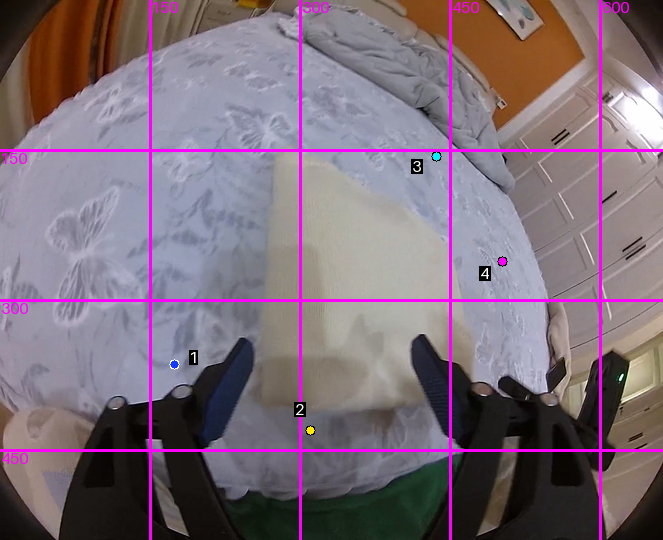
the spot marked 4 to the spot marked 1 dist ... 81 cm
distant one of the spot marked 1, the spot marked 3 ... the spot marked 3
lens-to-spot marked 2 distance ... 20 cm
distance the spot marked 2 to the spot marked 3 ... 81 cm
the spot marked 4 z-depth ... 64 cm
